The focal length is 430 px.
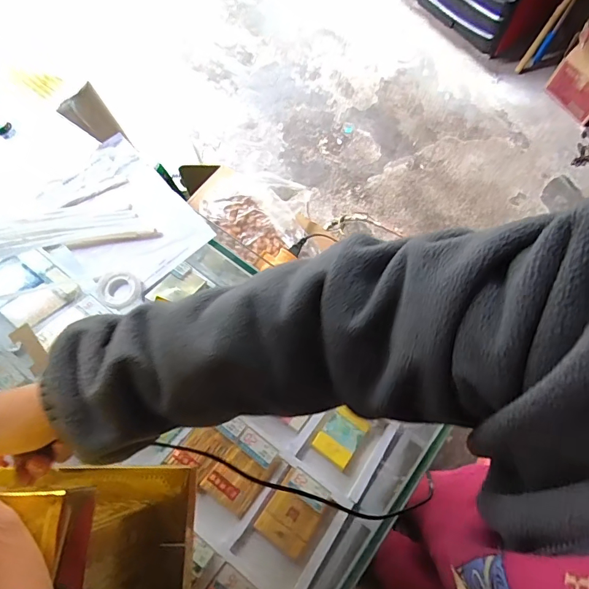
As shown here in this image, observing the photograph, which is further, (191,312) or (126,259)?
(126,259)

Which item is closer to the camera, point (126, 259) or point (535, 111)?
point (126, 259)

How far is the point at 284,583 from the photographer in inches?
19.57

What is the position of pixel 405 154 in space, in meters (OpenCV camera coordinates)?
(0.398, -0.501, 1.529)

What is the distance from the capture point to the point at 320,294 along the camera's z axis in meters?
0.281

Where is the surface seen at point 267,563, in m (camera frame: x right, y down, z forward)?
(-0.032, 0.320, 0.506)

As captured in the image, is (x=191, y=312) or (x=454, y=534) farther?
(x=454, y=534)

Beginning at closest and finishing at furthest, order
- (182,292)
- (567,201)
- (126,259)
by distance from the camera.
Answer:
(126,259)
(182,292)
(567,201)

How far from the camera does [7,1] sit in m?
1.806

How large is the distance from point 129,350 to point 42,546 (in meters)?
0.135

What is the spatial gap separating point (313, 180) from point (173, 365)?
4.251ft

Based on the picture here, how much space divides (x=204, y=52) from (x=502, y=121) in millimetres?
1144

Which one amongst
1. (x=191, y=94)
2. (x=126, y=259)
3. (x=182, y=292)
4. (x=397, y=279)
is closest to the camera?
(x=397, y=279)

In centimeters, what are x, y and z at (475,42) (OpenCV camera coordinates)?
(63.0, -87.5, 147.8)

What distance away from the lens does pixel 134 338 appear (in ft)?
1.006

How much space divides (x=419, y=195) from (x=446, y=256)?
1325 millimetres

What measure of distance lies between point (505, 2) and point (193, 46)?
3.697ft

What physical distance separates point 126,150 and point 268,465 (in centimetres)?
44.8

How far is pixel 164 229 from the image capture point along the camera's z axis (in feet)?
1.694

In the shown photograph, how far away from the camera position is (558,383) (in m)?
0.172

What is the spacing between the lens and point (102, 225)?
0.510 metres

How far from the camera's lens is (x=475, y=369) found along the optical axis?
0.210 meters

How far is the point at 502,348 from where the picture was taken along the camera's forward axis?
20.0 cm
